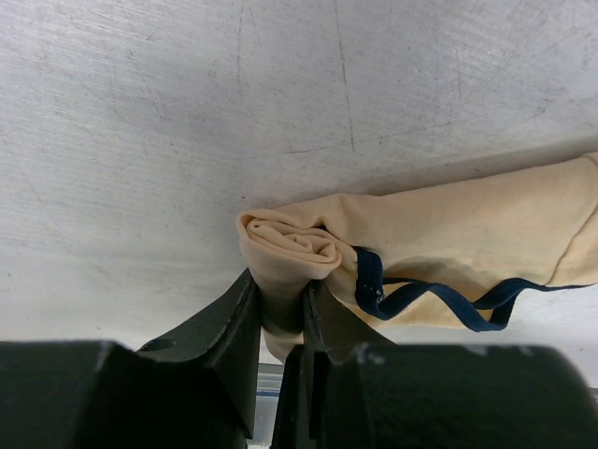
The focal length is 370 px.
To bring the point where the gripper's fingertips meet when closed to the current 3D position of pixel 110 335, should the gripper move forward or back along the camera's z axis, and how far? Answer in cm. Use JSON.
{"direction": "forward", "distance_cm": 7.5}

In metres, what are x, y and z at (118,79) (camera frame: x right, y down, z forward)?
(-0.042, -0.035, 0.086)

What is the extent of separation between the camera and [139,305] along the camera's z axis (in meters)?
0.188

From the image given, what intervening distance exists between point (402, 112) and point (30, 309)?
206mm

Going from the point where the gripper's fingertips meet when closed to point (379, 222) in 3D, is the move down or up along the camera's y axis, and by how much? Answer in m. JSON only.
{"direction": "up", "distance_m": 0.019}

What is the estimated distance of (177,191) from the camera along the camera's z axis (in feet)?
0.387

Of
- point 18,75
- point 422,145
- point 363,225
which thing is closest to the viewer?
point 18,75

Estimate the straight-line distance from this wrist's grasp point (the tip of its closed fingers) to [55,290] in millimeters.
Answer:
113

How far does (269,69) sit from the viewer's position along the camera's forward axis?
0.085 meters

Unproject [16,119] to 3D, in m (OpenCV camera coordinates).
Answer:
(-0.073, -0.028, 0.094)

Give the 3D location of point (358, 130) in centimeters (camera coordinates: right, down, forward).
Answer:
(1.7, -2.7, 10.0)

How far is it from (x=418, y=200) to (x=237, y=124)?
6.3 centimetres

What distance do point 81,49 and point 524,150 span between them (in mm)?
118

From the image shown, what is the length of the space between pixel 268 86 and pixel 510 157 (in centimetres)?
7.5

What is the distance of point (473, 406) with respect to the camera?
29 mm

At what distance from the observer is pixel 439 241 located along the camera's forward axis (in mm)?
129

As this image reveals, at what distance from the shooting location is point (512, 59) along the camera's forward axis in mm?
84

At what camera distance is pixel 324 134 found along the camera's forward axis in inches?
3.97

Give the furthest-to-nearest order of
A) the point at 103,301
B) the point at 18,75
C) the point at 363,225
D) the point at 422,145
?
the point at 103,301 > the point at 363,225 > the point at 422,145 > the point at 18,75

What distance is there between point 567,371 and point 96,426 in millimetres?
41

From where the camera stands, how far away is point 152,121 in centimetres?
9.6

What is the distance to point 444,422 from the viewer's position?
0.095ft

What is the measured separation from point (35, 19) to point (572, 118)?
131 millimetres

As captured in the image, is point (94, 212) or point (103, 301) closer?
point (94, 212)

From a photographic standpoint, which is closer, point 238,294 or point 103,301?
point 238,294

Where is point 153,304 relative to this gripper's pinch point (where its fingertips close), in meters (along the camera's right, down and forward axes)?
(-0.068, 0.022, 0.038)

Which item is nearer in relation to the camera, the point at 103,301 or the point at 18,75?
the point at 18,75
